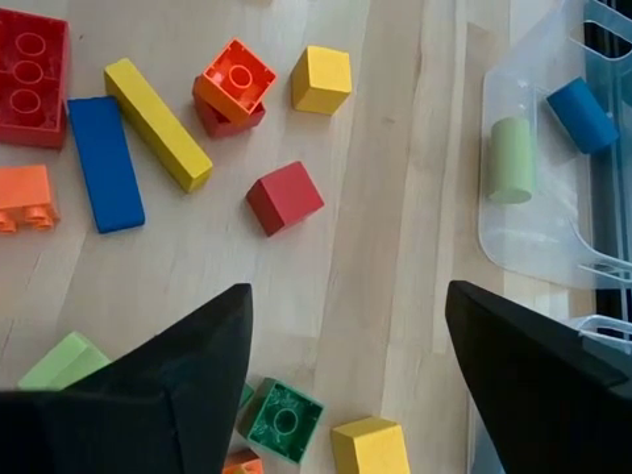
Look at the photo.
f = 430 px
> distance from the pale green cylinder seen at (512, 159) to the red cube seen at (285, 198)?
18.2cm
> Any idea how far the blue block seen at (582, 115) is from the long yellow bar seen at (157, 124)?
34.6cm
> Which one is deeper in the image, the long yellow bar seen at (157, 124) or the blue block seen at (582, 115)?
the blue block
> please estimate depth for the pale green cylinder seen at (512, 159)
31.6cm
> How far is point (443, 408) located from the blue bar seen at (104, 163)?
25.4cm
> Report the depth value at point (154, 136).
23.1cm
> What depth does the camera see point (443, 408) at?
28.1cm
